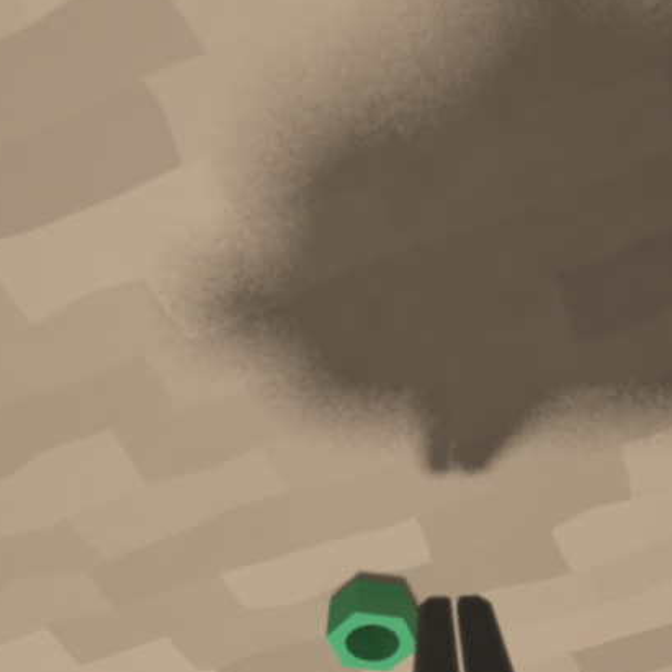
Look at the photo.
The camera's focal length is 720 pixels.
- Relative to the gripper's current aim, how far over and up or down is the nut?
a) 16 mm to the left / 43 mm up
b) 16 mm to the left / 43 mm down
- b
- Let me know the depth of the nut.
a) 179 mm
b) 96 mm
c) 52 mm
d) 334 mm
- a
